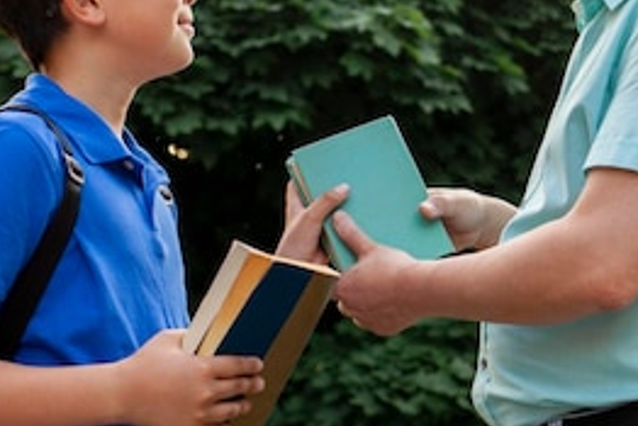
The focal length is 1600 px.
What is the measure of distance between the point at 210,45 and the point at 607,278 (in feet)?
20.5

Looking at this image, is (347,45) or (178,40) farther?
(347,45)

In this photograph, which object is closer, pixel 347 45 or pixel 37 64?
pixel 37 64

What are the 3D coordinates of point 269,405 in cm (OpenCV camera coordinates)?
(-7, 27, 228)

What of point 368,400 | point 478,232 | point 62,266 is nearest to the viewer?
point 62,266

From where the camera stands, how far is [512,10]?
9.00 meters

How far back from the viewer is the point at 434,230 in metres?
2.36

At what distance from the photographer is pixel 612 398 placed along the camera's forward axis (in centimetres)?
206

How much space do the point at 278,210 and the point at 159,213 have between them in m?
6.65

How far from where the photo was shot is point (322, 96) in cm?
847

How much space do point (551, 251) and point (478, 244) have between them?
0.65 metres

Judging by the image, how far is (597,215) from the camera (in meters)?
1.97

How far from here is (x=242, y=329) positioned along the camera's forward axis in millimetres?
2092

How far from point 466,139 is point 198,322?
6716mm

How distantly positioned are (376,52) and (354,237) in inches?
234

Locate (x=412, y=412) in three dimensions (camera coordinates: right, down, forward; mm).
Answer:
(458, 972, 7844)

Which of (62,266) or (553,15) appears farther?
(553,15)

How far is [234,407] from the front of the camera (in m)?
2.13

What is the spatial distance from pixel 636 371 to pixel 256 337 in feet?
1.62

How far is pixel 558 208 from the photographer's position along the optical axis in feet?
6.99

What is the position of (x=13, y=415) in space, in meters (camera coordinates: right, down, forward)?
(-0.39, 0.26, 2.07)

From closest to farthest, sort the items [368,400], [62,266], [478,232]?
[62,266]
[478,232]
[368,400]

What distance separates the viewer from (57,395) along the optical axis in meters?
2.07
